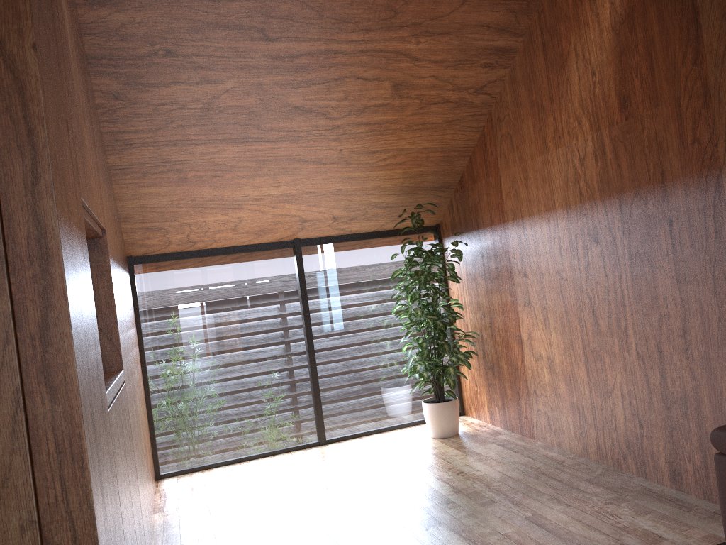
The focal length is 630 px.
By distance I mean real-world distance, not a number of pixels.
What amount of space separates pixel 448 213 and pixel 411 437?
172cm

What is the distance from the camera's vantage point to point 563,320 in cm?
365

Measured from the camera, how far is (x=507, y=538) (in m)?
2.69

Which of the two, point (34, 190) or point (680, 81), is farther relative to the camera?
point (680, 81)

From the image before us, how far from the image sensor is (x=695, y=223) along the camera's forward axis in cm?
267

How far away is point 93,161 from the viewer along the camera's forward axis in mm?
2647

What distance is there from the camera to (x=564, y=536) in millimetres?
2634

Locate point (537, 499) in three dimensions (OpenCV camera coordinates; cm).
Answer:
(80, 109, 307)

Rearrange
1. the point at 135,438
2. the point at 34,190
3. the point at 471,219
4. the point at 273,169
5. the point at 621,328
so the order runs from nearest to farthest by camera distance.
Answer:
the point at 34,190, the point at 135,438, the point at 621,328, the point at 273,169, the point at 471,219

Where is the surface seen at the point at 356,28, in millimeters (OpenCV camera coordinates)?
(-90, -1304, 3308)

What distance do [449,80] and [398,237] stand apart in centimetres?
152

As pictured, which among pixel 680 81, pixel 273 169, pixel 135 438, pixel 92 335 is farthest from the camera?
pixel 273 169

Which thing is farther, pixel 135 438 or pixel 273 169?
pixel 273 169

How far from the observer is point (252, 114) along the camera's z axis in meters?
3.60

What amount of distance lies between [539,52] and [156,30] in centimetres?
206

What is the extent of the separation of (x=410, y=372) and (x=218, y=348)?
4.59 ft

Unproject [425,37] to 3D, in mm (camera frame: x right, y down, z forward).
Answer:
(287, -1319, 3486)

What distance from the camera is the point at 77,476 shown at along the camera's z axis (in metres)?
1.49

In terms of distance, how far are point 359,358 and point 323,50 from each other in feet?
7.82

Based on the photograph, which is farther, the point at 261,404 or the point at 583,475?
the point at 261,404

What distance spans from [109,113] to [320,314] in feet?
6.93

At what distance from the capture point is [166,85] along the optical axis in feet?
10.8

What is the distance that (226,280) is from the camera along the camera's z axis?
4.58 m
